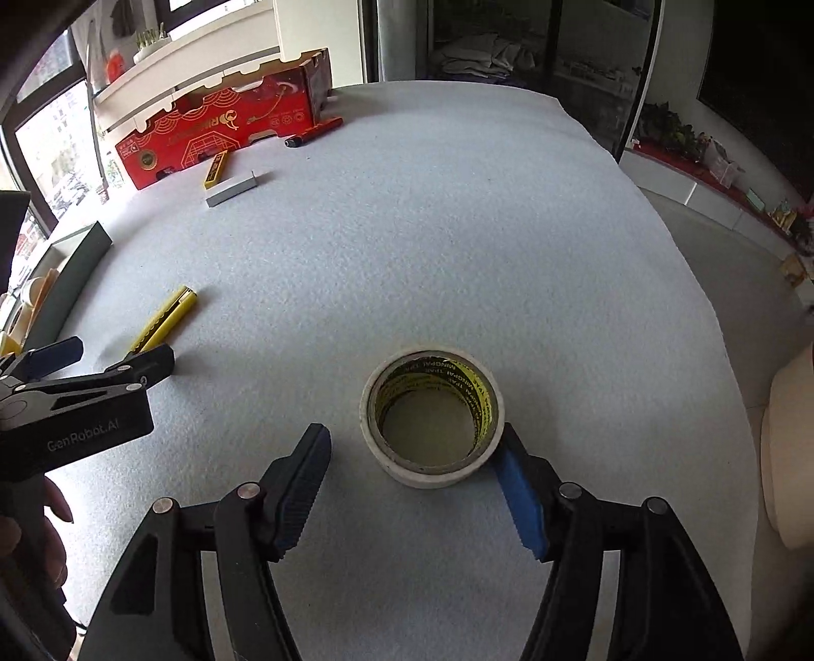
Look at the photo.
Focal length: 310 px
**The red cardboard box or the tape roll: which one is farther away from the camera?**
red cardboard box

**The tape roll less wide than 30 millimeters? Reply YES or NO.**
NO

